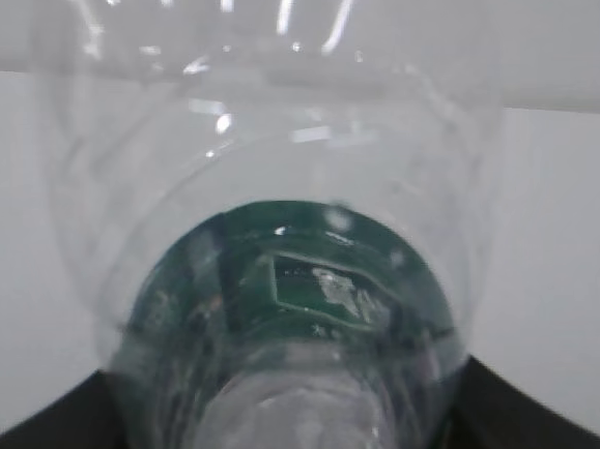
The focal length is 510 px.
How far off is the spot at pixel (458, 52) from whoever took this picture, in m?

Looks like 0.367 metres.

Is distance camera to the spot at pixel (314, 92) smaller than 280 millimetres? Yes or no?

no

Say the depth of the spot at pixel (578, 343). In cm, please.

Close to 20.0 centimetres.

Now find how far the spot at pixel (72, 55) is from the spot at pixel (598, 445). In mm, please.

About 442 millimetres.

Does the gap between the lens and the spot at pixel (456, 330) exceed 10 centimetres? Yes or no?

yes

